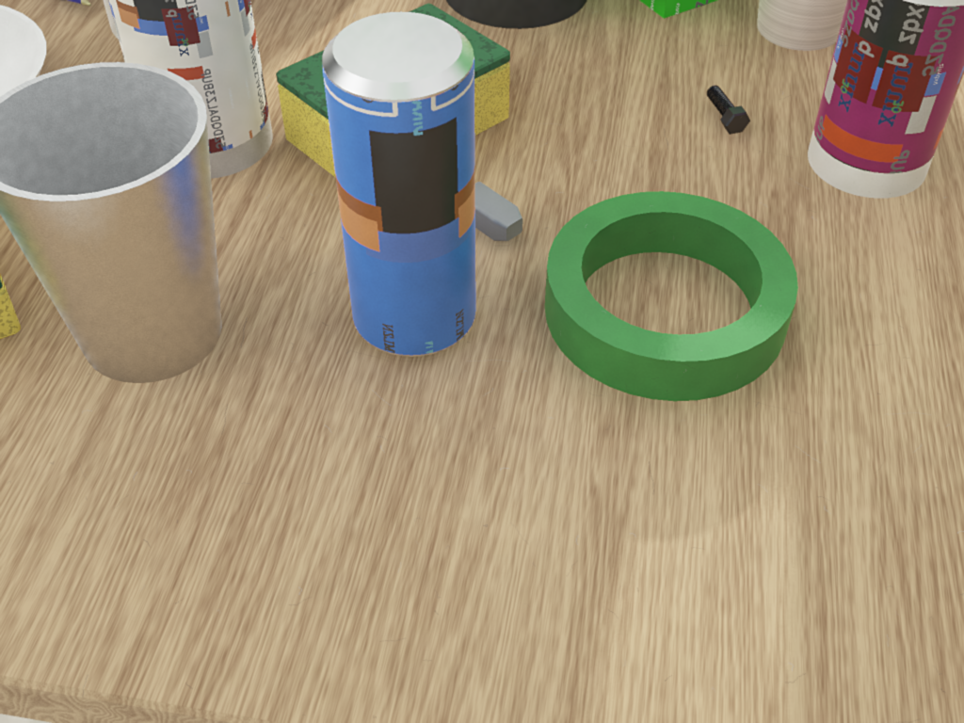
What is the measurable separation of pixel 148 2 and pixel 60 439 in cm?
19.1

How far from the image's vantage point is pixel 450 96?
38.0 cm

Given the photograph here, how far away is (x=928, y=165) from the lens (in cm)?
54.1

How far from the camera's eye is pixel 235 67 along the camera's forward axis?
51.9cm

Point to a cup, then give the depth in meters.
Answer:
[128, 235], 0.393 meters

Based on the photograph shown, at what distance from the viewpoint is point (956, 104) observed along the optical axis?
0.595 m

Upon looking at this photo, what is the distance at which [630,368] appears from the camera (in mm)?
446

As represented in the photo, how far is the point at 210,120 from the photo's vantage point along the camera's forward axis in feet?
1.732

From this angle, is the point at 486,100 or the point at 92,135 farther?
the point at 486,100

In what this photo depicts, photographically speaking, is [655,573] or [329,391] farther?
[329,391]

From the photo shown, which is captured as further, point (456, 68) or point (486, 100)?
point (486, 100)

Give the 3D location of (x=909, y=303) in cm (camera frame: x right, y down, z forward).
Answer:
(18.9, -2.6, 49.2)

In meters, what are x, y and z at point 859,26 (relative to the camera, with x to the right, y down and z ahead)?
(0.167, -0.148, 0.492)

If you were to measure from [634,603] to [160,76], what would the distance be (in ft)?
0.866

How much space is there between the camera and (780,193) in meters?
0.544

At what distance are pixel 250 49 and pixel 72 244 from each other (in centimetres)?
17.4

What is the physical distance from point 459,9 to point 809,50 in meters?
0.201

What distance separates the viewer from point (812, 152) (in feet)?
1.819
